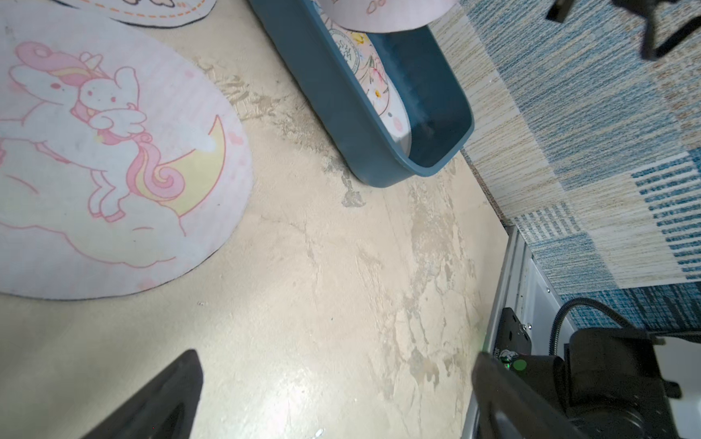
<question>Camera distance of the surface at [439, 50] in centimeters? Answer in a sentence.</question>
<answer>I'd say 38.2 cm.</answer>
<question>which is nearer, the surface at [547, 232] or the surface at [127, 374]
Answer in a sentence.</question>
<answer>It's the surface at [127, 374].</answer>
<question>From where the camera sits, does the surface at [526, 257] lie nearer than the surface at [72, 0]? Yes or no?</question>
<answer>No.</answer>
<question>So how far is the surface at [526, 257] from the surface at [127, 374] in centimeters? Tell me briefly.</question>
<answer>Roughly 60.7 cm in a straight line.</answer>
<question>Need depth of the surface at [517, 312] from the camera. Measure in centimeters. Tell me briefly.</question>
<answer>Around 43.3 cm.</answer>
